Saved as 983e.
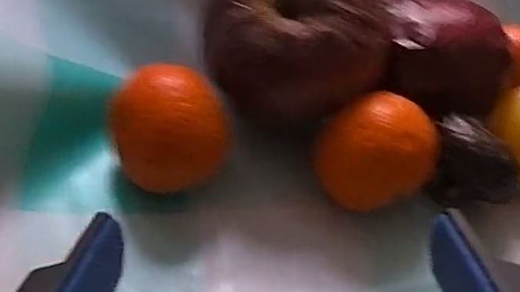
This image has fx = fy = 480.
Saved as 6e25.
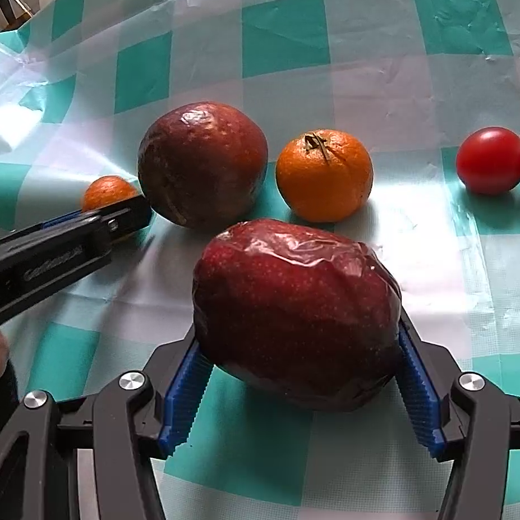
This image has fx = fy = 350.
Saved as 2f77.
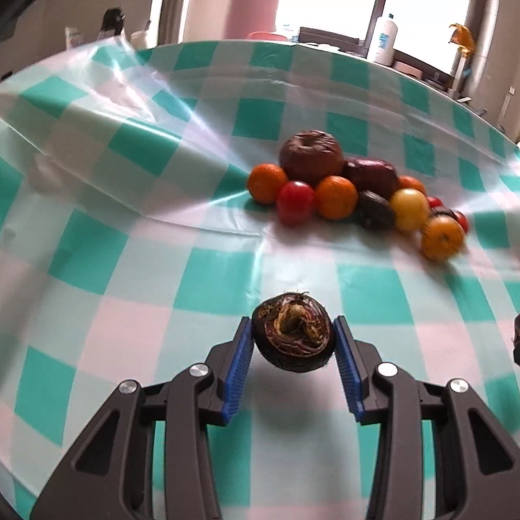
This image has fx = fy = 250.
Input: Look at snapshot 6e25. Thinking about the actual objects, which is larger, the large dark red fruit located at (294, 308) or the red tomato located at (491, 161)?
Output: The large dark red fruit
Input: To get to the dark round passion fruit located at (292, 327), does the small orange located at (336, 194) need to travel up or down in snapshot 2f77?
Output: Down
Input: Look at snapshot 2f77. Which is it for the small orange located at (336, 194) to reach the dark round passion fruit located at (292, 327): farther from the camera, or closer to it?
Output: Closer
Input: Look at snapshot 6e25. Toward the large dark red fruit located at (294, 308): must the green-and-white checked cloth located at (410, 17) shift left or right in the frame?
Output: Left
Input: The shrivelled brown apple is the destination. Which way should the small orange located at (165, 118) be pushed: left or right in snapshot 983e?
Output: Right
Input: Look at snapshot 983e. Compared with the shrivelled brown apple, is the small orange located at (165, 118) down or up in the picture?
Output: Down
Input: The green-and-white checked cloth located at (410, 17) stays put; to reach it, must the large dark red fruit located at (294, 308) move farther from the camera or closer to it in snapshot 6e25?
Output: Farther
